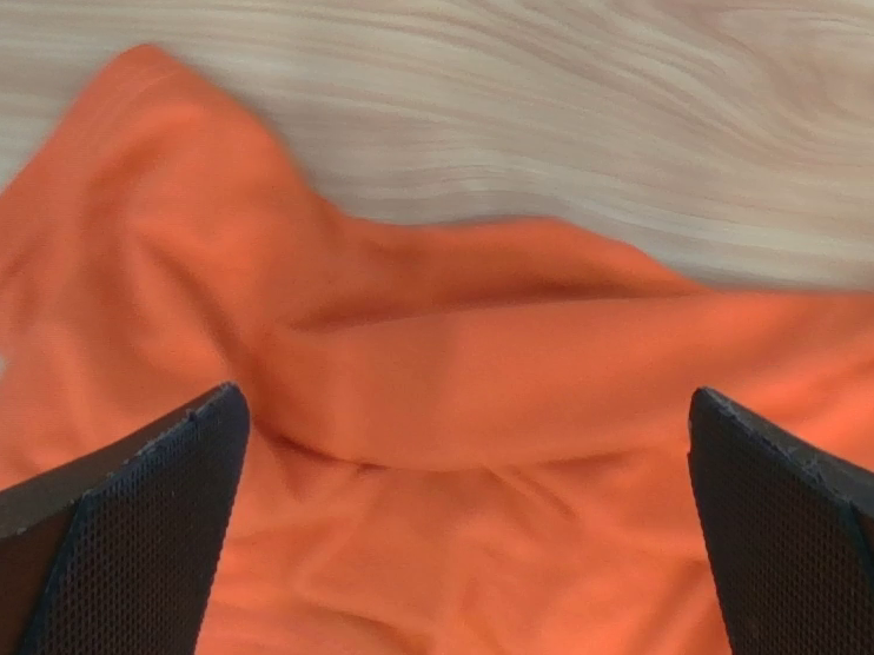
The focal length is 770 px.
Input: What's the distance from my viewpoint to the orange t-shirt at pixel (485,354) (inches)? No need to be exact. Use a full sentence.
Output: As far as I can tell, the orange t-shirt at pixel (485,354) is 11 inches from the camera.
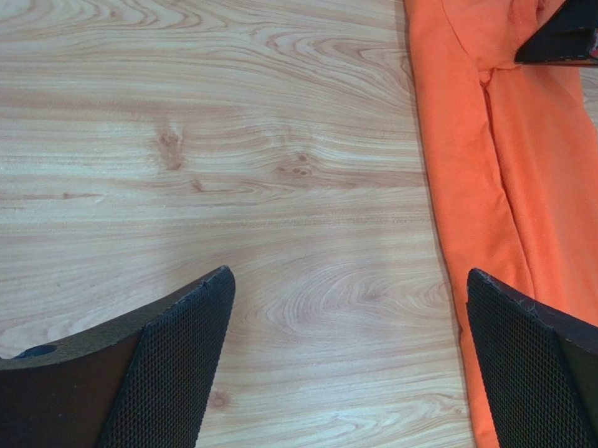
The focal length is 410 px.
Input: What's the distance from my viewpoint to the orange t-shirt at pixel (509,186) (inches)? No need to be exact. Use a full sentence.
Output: As far as I can tell, the orange t-shirt at pixel (509,186) is 14 inches from the camera.
